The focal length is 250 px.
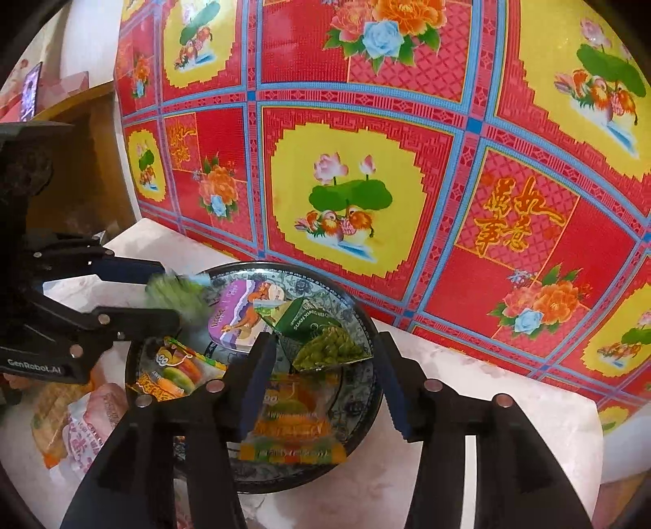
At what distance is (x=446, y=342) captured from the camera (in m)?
0.19

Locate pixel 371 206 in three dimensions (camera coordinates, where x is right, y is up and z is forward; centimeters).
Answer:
(2.9, 4.3, 15.5)

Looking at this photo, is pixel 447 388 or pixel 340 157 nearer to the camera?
pixel 447 388

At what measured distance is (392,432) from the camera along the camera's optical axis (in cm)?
12.7

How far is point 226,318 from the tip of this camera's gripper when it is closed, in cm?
7.6

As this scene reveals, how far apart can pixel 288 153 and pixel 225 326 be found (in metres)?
0.13

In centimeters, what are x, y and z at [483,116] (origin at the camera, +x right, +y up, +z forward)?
(8.0, 7.9, 9.0)

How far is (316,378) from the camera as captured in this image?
137 millimetres

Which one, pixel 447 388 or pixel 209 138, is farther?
pixel 209 138

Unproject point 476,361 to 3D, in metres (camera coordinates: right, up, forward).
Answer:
(0.120, -0.071, 0.165)

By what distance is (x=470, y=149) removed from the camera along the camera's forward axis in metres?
0.10

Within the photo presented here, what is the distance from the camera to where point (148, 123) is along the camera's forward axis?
0.20m

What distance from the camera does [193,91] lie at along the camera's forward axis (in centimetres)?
15.5

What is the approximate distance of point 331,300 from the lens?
191mm

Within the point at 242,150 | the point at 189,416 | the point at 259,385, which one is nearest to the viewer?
the point at 189,416

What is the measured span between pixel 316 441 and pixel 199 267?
193 millimetres

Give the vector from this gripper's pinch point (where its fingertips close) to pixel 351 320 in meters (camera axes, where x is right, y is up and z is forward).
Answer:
(0.017, 0.002, 0.047)

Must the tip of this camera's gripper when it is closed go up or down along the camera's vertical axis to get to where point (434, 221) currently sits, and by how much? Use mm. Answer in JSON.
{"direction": "up", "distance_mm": 68}

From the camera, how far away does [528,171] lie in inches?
3.63

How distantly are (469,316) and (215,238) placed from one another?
0.26 m

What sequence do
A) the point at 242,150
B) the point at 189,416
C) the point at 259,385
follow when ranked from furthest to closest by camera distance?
the point at 242,150 > the point at 259,385 > the point at 189,416

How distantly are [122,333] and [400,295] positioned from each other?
18.7 cm

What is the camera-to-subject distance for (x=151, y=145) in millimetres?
225

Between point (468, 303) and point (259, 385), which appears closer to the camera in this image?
point (259, 385)

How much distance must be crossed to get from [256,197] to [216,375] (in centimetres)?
14.2

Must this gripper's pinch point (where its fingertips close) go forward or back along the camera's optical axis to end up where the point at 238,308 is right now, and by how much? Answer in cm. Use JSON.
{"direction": "forward", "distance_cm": 3.8}

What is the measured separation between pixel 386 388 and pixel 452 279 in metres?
0.10
